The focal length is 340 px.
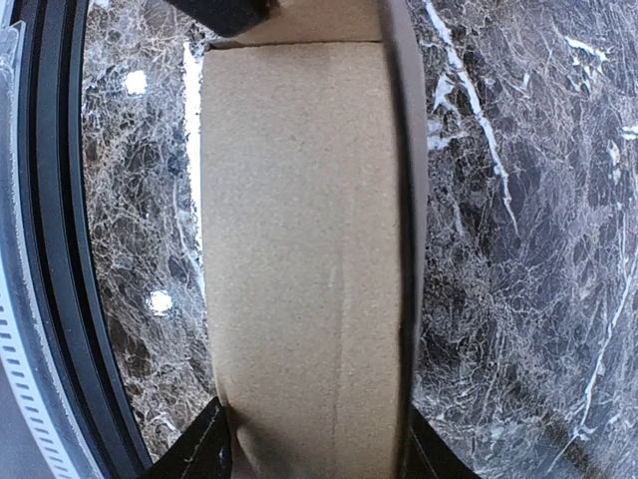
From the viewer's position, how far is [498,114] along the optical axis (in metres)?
0.156

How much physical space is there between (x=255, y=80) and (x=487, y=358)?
0.191 m

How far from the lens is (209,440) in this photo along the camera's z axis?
0.232 feet

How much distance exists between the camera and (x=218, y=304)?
3.06 inches

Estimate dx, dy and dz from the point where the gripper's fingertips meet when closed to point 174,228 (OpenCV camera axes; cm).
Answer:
(-7.1, -5.8, 7.5)

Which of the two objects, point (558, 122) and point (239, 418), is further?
point (558, 122)

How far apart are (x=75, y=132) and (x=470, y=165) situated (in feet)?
0.729

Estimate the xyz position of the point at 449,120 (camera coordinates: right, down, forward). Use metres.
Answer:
(0.071, -0.061, 0.158)

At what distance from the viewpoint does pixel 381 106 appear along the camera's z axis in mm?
67

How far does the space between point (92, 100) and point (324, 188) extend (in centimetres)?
17.1

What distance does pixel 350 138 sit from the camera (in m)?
0.068

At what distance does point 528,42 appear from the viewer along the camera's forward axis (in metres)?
0.148

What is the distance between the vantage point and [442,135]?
0.159 metres

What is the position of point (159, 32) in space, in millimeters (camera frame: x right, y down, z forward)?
(-84, -115, 153)

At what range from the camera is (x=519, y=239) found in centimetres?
16.5

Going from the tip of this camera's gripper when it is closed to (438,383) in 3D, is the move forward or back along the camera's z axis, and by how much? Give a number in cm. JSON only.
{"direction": "forward", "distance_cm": 8.5}

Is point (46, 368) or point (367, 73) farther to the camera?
point (46, 368)

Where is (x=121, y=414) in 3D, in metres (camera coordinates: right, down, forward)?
(-0.129, 0.119, 0.188)

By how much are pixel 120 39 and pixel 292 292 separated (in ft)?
0.602

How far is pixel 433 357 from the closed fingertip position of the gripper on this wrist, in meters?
0.109

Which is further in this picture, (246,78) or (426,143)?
(426,143)

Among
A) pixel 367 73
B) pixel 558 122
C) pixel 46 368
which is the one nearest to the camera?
pixel 367 73

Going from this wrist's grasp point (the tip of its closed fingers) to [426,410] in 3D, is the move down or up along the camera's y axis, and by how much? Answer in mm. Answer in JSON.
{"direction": "down", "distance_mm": 51}

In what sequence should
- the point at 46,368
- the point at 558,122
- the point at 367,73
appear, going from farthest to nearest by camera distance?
the point at 46,368 → the point at 558,122 → the point at 367,73

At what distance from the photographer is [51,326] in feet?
0.587

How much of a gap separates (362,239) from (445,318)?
0.417ft

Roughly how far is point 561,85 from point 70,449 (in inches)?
17.15
